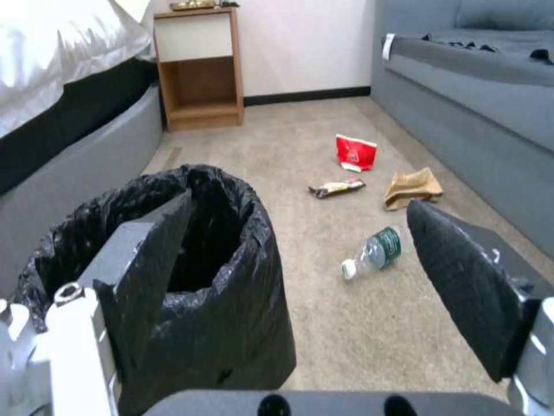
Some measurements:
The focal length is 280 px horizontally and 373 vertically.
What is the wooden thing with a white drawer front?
It is a small nightstand.
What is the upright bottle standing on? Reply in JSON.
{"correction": "The bottle is not upright; it is lying on its side", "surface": "floor"}
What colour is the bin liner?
Black
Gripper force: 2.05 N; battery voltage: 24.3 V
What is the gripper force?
The gripper force is 2.05 N.
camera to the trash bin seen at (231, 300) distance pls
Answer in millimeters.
250 mm
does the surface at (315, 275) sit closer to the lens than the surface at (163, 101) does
yep
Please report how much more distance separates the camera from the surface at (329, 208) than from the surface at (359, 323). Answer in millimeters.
313 mm
